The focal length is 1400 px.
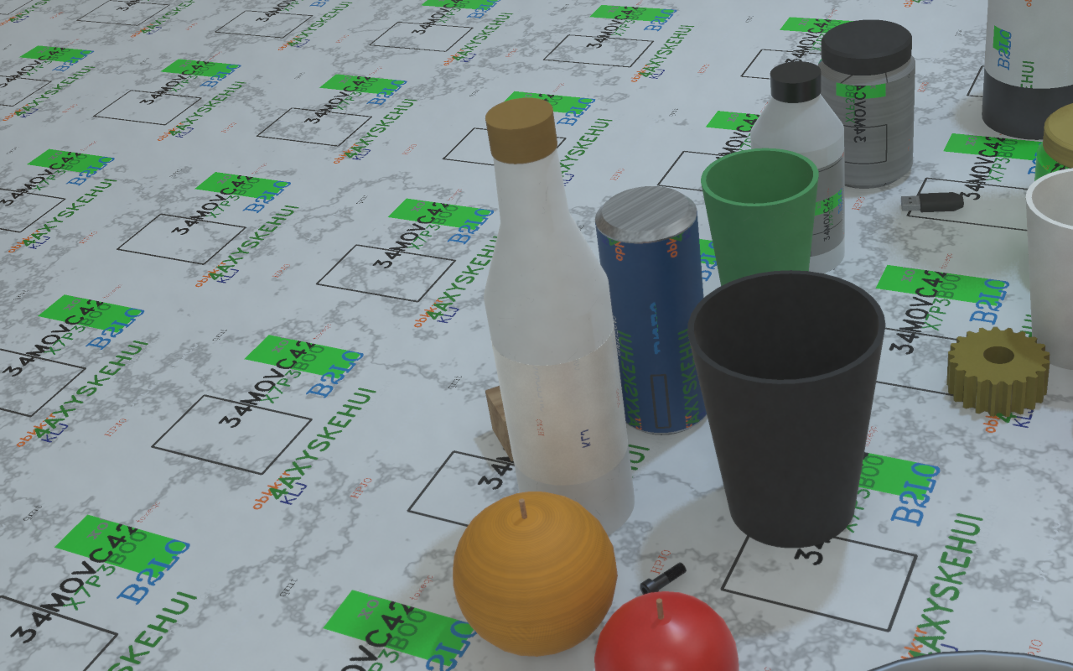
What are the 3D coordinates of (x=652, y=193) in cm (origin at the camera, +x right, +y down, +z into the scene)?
(6.1, -7.5, 73.5)

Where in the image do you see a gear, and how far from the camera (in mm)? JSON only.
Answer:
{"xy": [997, 371], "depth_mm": 755}

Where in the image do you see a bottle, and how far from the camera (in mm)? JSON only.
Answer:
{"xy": [553, 327], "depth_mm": 644}

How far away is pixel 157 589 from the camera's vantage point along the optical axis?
735mm

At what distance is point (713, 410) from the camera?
26.16 inches

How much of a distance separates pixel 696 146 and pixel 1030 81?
239 millimetres

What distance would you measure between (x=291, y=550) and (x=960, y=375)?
14.70 inches

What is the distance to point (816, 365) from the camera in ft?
2.33

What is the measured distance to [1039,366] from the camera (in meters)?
0.76

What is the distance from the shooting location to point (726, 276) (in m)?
0.83

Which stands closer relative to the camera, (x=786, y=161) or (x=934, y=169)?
(x=786, y=161)

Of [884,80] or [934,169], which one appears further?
[934,169]

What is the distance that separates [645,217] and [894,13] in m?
0.58

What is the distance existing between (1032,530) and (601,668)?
0.24 meters

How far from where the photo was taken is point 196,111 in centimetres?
122.0

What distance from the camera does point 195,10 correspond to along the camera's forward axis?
1422 mm

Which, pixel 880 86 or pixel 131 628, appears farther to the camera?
pixel 880 86

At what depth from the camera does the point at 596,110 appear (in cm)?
112.1

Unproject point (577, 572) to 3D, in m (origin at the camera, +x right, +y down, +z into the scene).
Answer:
(0.018, 0.106, 0.625)
